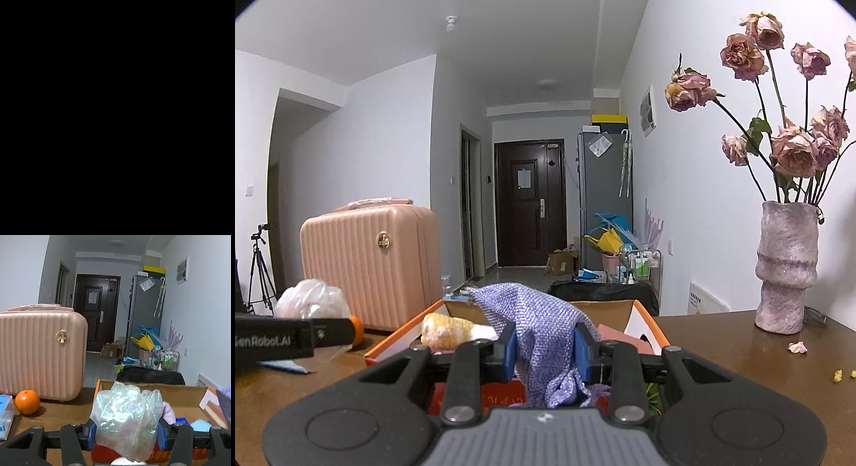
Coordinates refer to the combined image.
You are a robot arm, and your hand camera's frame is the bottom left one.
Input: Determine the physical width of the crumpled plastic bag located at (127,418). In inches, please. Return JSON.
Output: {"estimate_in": 1.9}
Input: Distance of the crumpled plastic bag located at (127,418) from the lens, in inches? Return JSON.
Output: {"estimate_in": 4.5}
